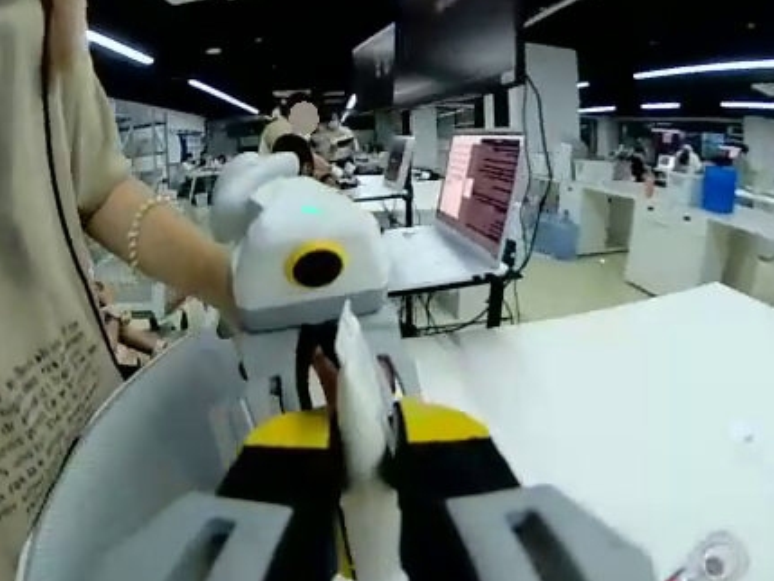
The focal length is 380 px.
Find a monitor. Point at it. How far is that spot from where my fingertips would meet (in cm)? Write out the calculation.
Where the fingertips would meet: at (401, 390), depth ≈ 12.8 cm
Monitor: at (484, 166), depth ≈ 70.7 cm
Forward = object depth - fingertip depth = 70.7 - 12.8 = 57.9 cm
Right of the fingertips ≈ 21.1 cm
Down from the fingertips ≈ -18.9 cm
Straight-line distance = √(forward² + right² + down²) = √(57.9² + 21.1² + (-18.9)²) = 64.5 cm
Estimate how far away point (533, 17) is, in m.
3.44
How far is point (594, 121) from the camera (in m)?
4.73
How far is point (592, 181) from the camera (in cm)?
319.6
